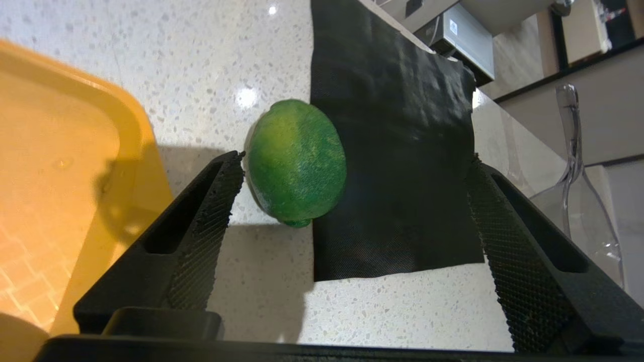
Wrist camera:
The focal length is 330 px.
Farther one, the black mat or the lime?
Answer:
black mat
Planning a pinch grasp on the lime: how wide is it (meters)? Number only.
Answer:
0.080
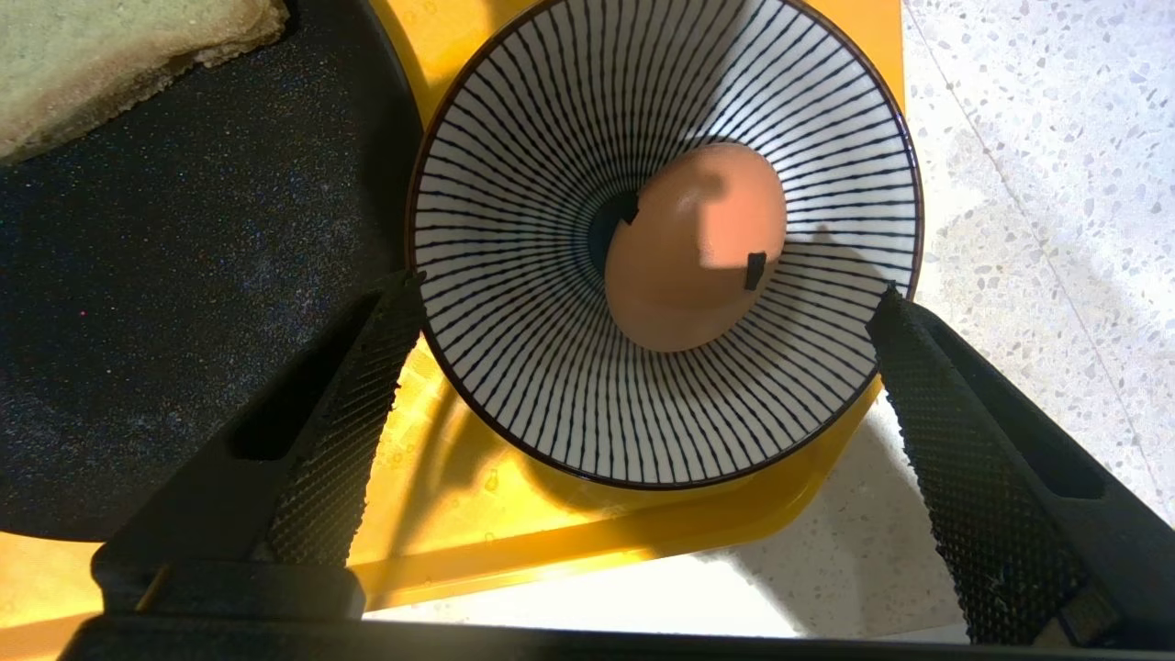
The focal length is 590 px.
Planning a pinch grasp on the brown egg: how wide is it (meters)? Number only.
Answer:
0.037
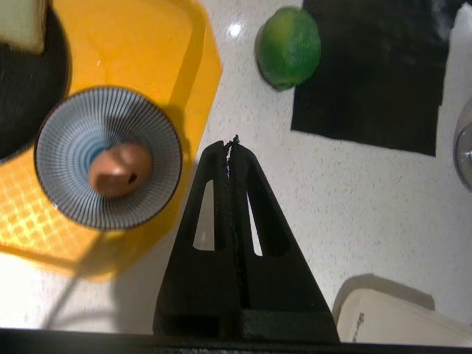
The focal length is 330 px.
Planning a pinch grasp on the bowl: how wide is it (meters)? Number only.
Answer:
0.117
